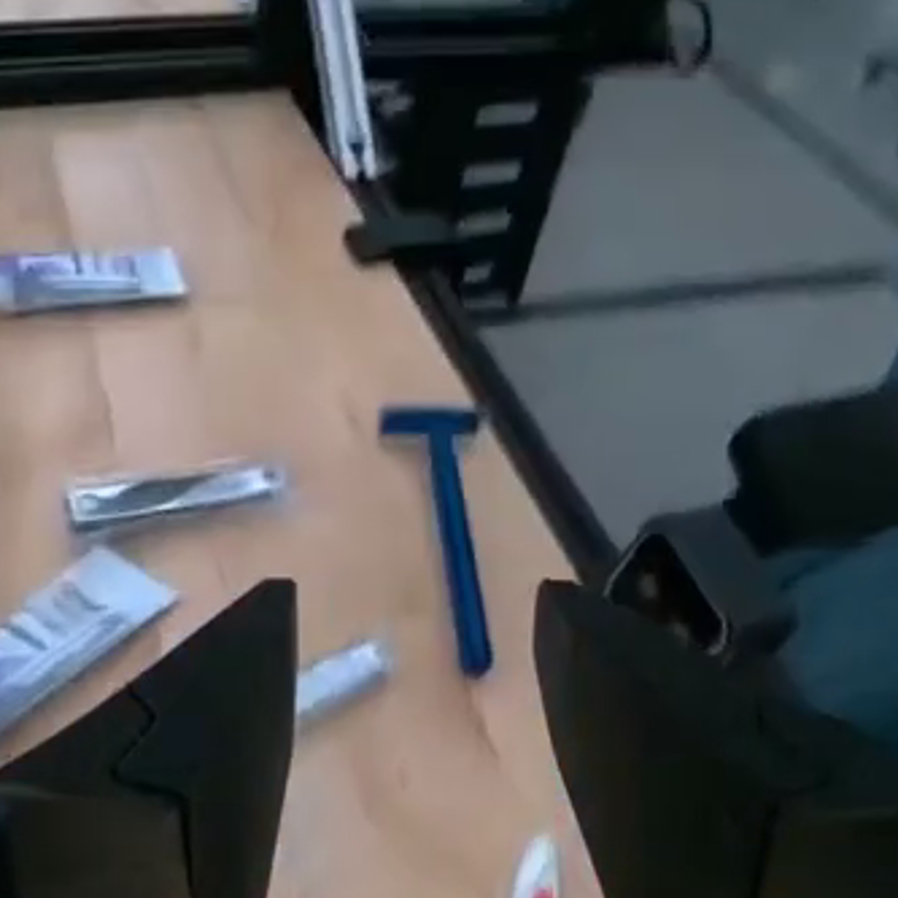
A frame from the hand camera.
Input: Robot, how far forward along the gripper's axis is the razor at pixel [449, 532] from your fingertips? Report lengths in cm. Round it. Answer in a sentence.
Output: Only counting the approach direction, the razor at pixel [449, 532] is forward of the fingertip plane by 19 centimetres.
Input: For the next grasp on the razor at pixel [449, 532], shift left or shift right? Answer in a sentence.
Output: Horizontally, the razor at pixel [449, 532] is offset from the gripper to the right.
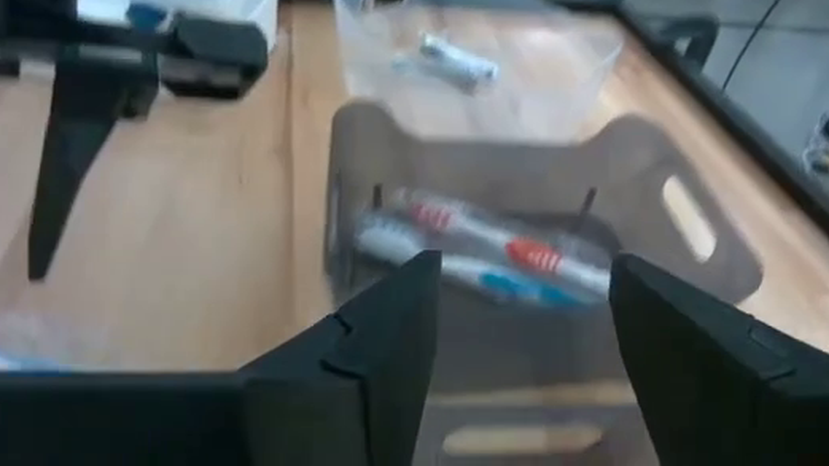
Input: Robot, how far forward along the gripper's axis is the small packet at pixel [457, 61] from your fingertips? Report lengths in cm. Round it. Answer in a sentence.
Output: Only counting the approach direction, the small packet at pixel [457, 61] is forward of the fingertip plane by 39 centimetres.
Input: For the next grasp on the small packet at pixel [457, 61], shift left or shift right? Answer in a sentence.
Output: Horizontally, the small packet at pixel [457, 61] is offset from the gripper to the left.
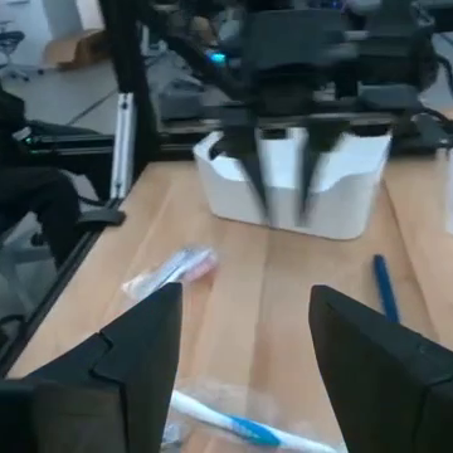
Input: Robot, how far forward along the gripper's axis is the packet from your fingertips? Report lengths in cm. Round it. Answer in a sentence.
Output: Only counting the approach direction, the packet is forward of the fingertip plane by 26 centimetres.
Input: For the next grasp on the packet, shift left or shift right? Answer in a sentence.
Output: Horizontally, the packet is offset from the gripper to the left.
